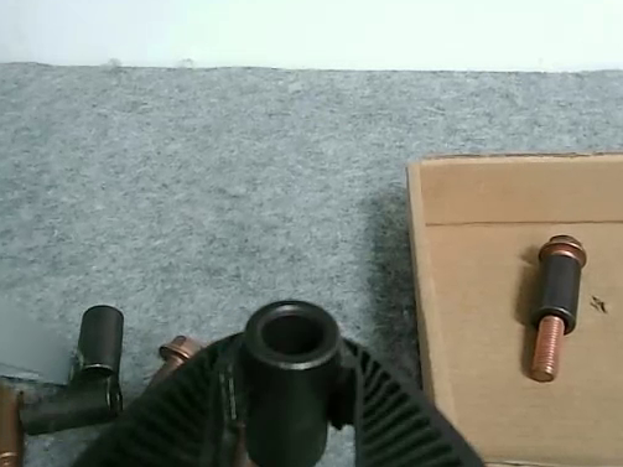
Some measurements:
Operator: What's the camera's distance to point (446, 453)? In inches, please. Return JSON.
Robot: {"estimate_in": 3.5}
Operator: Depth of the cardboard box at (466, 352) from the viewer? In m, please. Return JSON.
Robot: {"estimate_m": 0.234}
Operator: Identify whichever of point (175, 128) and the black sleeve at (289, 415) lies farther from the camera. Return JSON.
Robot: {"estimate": "point (175, 128)"}
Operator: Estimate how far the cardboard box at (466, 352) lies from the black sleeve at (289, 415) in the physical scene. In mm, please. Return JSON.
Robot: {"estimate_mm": 138}
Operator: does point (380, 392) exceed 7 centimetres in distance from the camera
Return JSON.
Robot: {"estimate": true}
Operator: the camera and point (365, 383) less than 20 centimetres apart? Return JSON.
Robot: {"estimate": true}
